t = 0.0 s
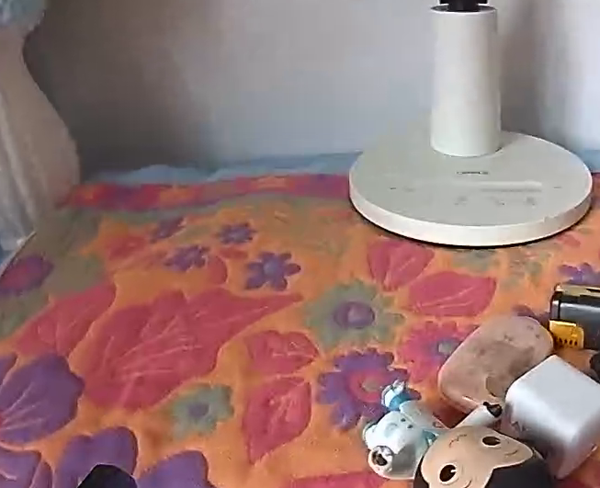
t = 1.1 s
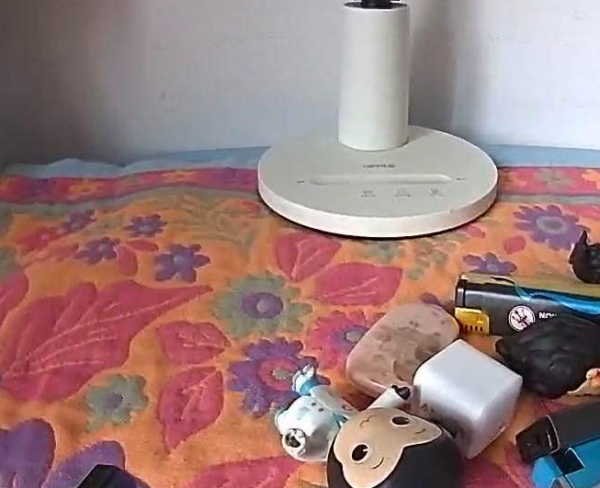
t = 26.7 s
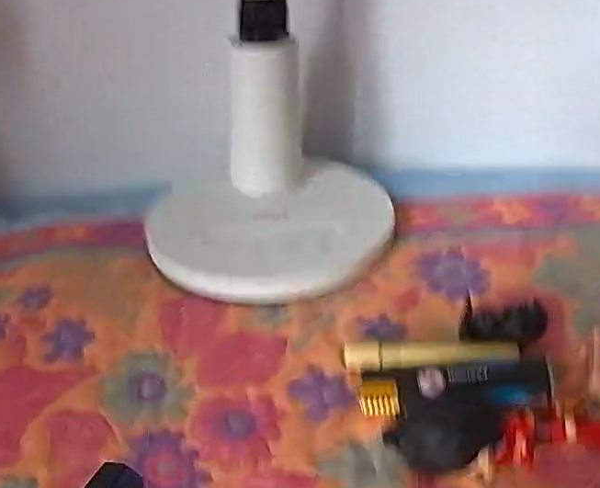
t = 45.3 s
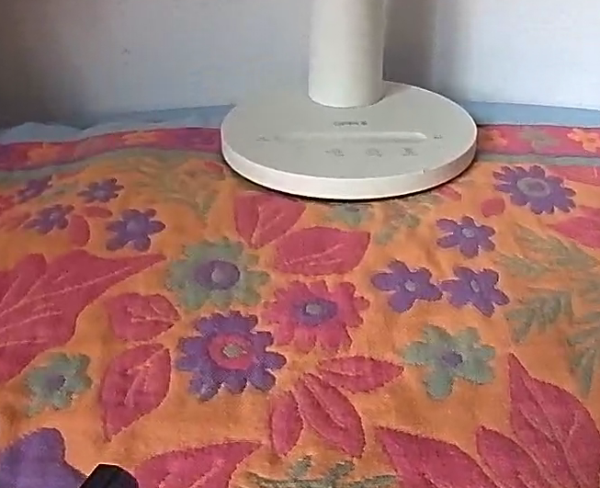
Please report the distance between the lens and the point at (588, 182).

~308 mm

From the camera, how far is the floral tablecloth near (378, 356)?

~198 mm

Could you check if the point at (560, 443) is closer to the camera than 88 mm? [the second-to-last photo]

No

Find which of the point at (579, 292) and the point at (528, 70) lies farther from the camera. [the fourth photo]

The point at (528, 70)

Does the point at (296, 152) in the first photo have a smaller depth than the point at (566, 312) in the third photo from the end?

No

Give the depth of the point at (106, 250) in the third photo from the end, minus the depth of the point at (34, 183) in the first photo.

-74 mm

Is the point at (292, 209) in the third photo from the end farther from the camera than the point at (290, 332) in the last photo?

Yes

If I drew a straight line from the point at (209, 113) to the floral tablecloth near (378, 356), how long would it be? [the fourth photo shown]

~274 mm

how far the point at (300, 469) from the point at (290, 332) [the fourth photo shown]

~61 mm

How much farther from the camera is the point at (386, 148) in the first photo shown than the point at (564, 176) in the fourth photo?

79 mm

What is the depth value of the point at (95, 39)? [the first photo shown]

~464 mm

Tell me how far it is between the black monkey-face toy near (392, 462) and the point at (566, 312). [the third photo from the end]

~113 mm

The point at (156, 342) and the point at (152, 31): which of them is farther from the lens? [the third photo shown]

The point at (152, 31)

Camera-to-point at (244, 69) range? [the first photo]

~457 mm

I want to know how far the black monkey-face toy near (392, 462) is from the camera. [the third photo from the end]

~140 mm

